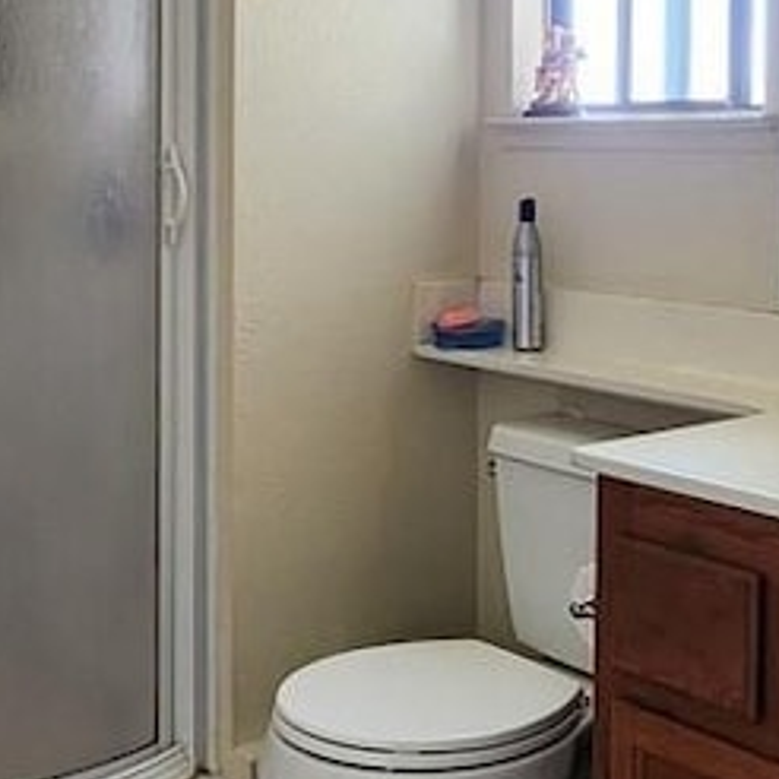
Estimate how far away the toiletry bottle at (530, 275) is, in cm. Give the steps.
Edge pixels: (528, 195), (528, 356)
Real span ≈ 27.0 cm
Apparent span = 356 − 195 = 161 px
Focal length ≈ 1470 px
Distance from the camera = focal length × real span / apparent span = 1470 × 27.0 / 161 = 246.5 cm
